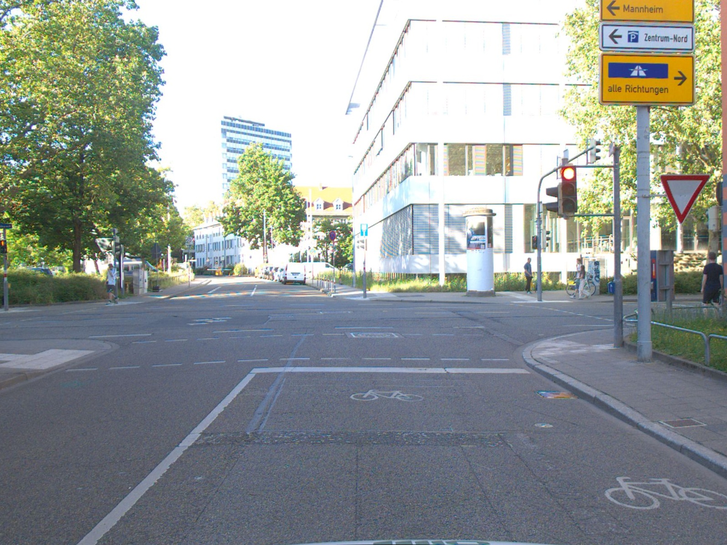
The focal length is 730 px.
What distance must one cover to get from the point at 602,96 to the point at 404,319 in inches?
437

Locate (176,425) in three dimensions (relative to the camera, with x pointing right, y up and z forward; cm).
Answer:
(-189, -148, 753)

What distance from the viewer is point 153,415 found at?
26.4 ft

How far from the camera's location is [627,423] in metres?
7.75

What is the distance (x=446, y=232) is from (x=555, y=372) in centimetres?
3668

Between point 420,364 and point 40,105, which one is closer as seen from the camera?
point 420,364

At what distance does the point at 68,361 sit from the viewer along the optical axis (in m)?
13.7

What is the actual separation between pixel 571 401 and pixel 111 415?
5.35 m

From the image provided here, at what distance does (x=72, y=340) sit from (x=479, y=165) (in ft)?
112

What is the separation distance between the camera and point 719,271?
18.3m

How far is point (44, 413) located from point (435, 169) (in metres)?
40.1

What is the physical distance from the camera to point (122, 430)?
7.42 m

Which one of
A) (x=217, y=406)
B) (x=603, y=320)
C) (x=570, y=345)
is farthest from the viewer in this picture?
(x=603, y=320)

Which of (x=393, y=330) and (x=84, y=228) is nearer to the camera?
(x=393, y=330)

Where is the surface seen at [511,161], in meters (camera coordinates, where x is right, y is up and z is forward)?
(9.72, 6.91, 47.70)

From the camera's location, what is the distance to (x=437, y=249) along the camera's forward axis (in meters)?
47.1

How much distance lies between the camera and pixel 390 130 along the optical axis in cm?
5724

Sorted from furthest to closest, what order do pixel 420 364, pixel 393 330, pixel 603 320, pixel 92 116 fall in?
pixel 92 116 > pixel 603 320 > pixel 393 330 > pixel 420 364

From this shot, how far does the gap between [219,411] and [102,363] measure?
613 cm

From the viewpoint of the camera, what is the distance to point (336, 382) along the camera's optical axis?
32.9 ft

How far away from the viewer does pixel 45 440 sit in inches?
284

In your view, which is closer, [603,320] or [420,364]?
[420,364]

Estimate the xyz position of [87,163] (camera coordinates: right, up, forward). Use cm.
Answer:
(-1433, 541, 3870)
